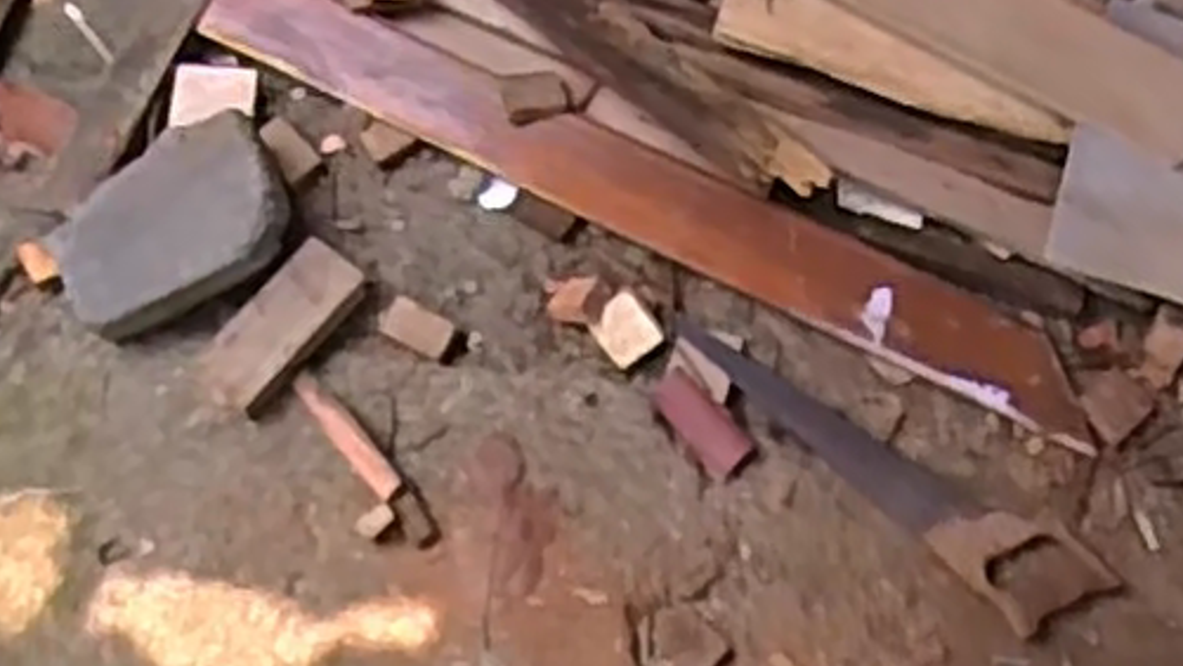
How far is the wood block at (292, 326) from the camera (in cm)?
141.3
